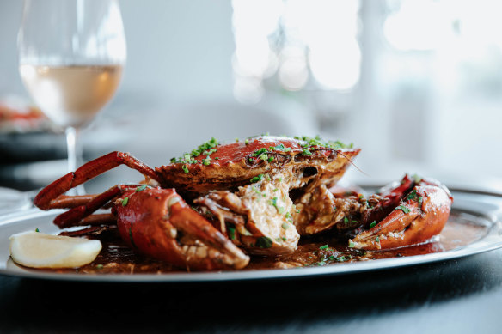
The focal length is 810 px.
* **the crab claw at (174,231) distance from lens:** 21.2 inches
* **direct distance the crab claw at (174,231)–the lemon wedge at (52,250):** 3.4 inches
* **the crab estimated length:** 12.4 inches
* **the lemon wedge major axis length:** 2.3 inches
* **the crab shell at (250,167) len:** 6.1 inches
